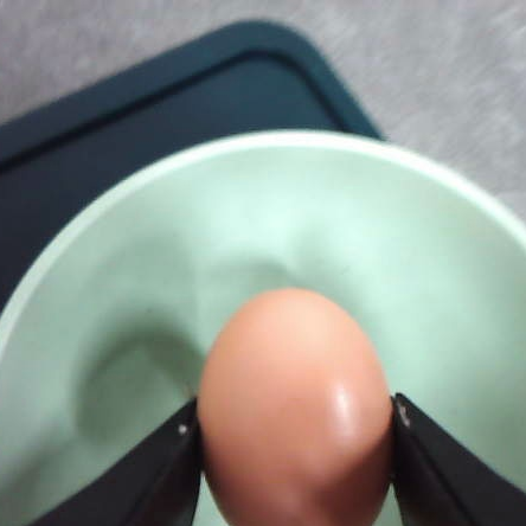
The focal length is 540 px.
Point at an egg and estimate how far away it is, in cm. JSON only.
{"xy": [295, 403], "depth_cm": 10.2}
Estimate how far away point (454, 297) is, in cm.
15.3
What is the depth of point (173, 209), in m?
0.130
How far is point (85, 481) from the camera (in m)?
0.135
